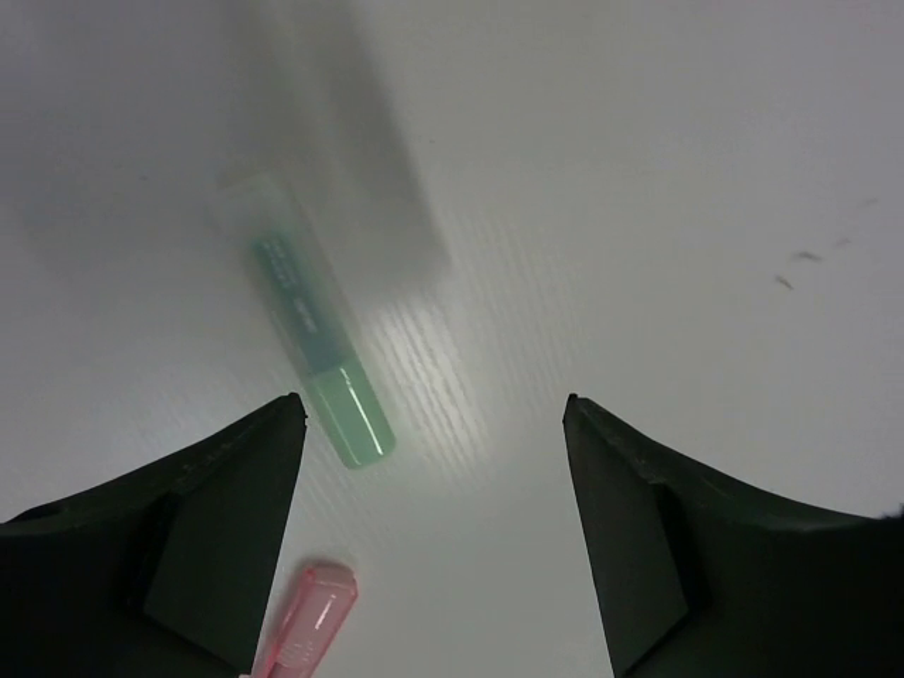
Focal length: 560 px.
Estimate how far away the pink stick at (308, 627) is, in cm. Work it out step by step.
True size ≈ 2.9 cm
Edges: (278, 612), (332, 639)
Size in pixels = √((332 − 278)² + (639 − 612)²) = 60 px
Distance from the camera = focal length × true size ÷ size in pixels = 560 × 2.9 ÷ 60 = 27.1 cm
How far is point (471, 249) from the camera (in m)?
0.224
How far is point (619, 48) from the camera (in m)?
0.215
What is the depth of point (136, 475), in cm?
9.1
